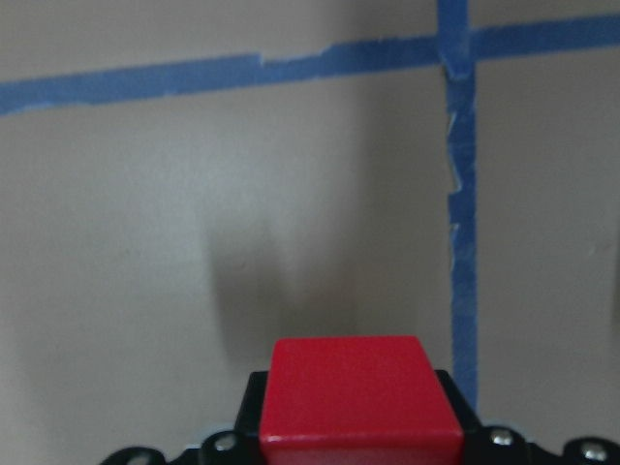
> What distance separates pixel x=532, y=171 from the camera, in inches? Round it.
6 inches
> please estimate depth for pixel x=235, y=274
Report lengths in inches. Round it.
6 inches
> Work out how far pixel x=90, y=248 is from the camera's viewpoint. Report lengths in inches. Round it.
6 inches
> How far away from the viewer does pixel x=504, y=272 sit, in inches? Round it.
7 inches
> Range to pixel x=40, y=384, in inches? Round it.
7 inches
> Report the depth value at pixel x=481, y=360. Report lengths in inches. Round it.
7 inches
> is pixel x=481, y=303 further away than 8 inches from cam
no
